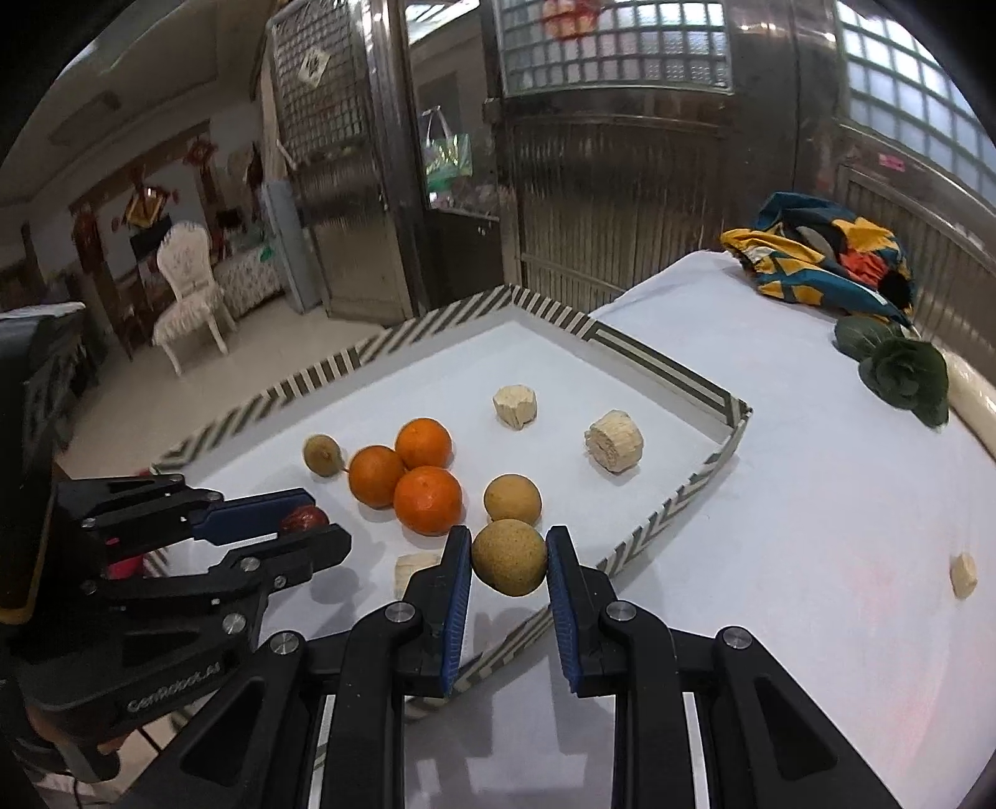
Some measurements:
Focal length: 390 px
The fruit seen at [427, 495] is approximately 1.3 inches in width.
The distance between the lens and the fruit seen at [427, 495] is 6.8 inches.
